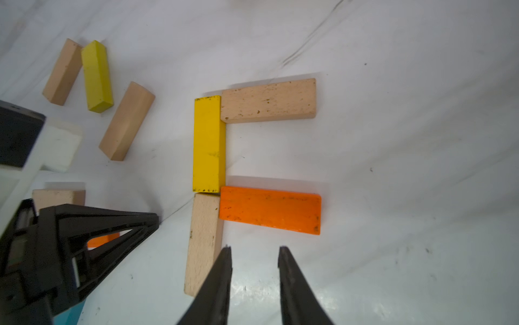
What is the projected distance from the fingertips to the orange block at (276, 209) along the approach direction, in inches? 2.2 inches
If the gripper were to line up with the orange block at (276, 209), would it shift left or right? right
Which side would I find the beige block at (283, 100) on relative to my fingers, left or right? right
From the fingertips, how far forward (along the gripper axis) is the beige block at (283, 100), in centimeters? 9.9 centimeters
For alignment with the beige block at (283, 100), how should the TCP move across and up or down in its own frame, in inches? right: 1.0 inches and up: 2.3 inches
